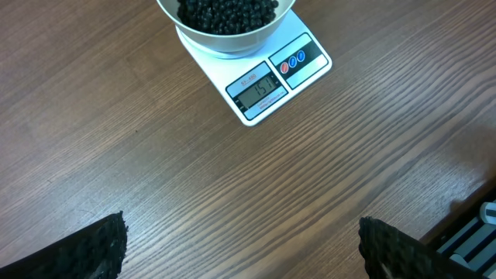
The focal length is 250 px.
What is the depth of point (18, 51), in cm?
36.2
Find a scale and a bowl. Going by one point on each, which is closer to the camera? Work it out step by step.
Scale: pixel (260, 77), depth ≈ 33.5 cm
Bowl: pixel (228, 43), depth ≈ 27.3 cm
Compare the depths: 27.3 < 33.5
Closer to the camera: bowl
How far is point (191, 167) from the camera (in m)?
0.336
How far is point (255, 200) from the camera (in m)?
0.330
